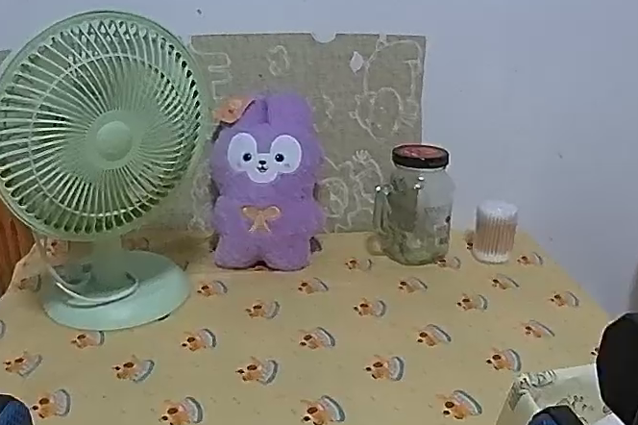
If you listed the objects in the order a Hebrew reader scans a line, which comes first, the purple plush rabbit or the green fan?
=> The purple plush rabbit.
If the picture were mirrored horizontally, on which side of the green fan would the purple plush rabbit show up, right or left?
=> Left.
